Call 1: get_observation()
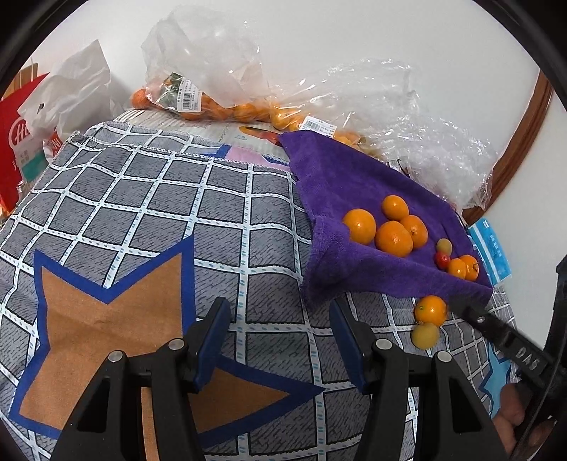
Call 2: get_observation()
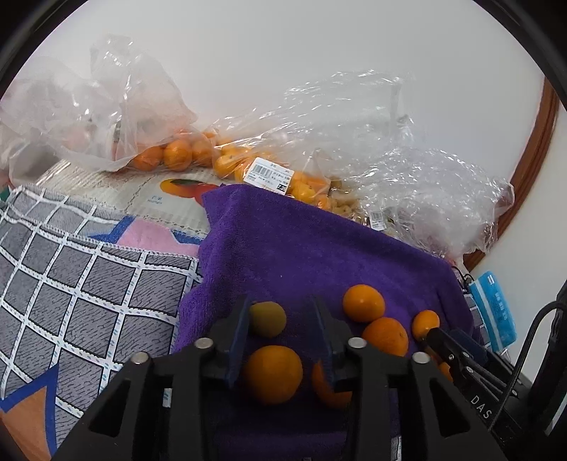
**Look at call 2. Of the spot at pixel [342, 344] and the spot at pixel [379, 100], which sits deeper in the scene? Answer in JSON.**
{"estimate": "spot at pixel [379, 100]"}

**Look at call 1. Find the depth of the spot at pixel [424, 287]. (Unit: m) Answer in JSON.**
{"estimate_m": 0.170}

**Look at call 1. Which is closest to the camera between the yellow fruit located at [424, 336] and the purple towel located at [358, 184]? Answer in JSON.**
{"estimate": "yellow fruit"}

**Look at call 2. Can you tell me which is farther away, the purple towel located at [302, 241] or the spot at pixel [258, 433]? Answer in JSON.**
{"estimate": "purple towel located at [302, 241]"}

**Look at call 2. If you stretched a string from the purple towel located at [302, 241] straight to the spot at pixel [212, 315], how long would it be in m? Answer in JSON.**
{"estimate_m": 0.130}

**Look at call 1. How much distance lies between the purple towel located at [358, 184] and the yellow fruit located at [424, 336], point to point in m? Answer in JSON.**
{"estimate_m": 0.213}

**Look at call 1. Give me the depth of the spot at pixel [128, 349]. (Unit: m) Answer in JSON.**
{"estimate_m": 0.083}

